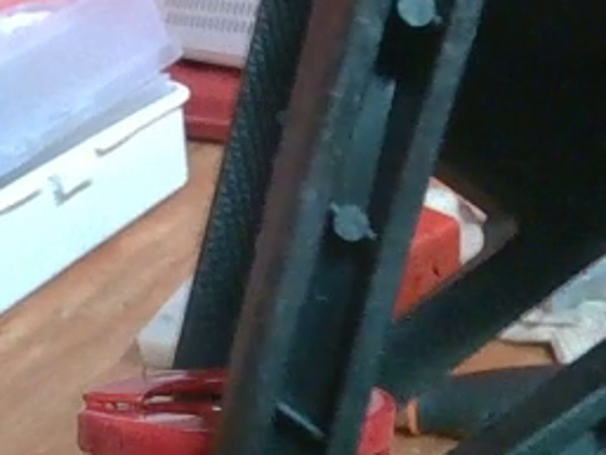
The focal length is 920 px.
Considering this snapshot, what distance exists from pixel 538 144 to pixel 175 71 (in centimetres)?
66.8

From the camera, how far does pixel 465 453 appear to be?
7.0 centimetres

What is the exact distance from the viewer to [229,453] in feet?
0.21

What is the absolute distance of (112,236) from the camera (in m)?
0.60

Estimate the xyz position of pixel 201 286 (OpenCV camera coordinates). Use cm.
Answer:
(-1.4, 0.8, 12.2)

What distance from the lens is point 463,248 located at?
50.6 cm

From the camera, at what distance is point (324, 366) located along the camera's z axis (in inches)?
2.57

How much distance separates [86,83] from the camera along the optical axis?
0.56 metres

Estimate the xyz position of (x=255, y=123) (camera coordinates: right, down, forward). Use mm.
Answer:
(-6, -14, 124)

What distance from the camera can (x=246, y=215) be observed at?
123 millimetres

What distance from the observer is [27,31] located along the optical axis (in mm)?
536

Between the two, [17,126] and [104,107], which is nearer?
[17,126]

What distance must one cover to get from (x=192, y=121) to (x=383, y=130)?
671mm

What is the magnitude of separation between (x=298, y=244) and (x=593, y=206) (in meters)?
0.08

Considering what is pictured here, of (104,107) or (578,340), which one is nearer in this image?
(578,340)

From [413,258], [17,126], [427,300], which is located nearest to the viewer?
[427,300]

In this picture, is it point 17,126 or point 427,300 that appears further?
point 17,126

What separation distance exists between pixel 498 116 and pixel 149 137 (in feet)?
1.62

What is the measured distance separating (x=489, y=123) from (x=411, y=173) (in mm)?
72

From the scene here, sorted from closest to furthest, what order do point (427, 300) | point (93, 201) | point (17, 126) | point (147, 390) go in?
point (147, 390)
point (427, 300)
point (17, 126)
point (93, 201)

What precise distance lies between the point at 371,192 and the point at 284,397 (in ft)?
0.05

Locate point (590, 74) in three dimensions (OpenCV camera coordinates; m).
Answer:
(0.038, -0.020, 0.125)

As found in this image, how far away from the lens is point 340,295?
0.213 ft
